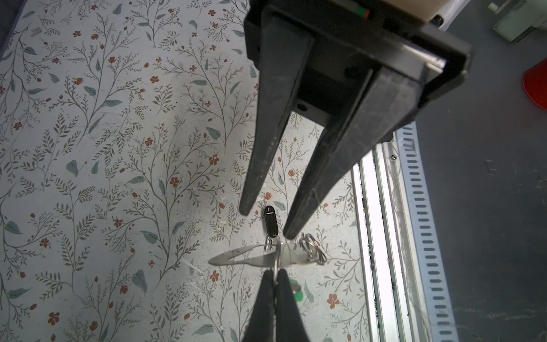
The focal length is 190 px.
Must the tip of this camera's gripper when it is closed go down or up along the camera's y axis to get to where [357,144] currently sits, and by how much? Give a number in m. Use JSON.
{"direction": "up", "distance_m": 0.061}

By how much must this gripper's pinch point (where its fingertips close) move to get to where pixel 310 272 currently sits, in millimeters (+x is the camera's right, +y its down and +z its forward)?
(60, 99, 210)

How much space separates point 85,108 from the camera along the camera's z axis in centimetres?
37.1

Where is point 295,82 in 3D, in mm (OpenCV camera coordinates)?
(9, -35, 82)

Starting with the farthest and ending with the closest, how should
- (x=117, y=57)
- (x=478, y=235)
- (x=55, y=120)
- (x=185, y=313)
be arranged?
(x=117, y=57), (x=55, y=120), (x=478, y=235), (x=185, y=313)

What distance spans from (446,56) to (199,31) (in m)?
0.483

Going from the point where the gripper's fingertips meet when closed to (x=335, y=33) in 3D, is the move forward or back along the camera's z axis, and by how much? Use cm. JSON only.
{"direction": "back", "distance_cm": 1.8}

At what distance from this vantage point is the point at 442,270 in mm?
308

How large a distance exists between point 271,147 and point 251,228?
0.841ft

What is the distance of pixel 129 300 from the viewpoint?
29.0 centimetres

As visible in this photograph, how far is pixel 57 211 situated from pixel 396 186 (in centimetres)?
58.1

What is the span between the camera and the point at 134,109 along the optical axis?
373 mm

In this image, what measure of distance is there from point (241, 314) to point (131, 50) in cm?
52.3

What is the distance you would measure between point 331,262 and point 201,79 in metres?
0.404

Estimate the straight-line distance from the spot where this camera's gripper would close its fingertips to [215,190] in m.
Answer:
0.263

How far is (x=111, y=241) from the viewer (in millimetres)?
311

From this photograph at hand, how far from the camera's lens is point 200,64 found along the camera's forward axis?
0.402 metres

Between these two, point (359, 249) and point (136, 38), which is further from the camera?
point (136, 38)

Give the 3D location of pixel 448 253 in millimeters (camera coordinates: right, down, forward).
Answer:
(288, 126, 315)

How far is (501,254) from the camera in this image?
1.032ft

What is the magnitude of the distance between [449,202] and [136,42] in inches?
26.90

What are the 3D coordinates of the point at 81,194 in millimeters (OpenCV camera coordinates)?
(-331, 38, 329)

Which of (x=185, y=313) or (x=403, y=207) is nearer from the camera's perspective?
(x=185, y=313)

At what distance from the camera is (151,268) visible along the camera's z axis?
30.2 cm

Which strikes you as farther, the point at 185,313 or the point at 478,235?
the point at 478,235

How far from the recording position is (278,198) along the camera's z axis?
0.334m

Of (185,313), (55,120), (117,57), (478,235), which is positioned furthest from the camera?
(117,57)
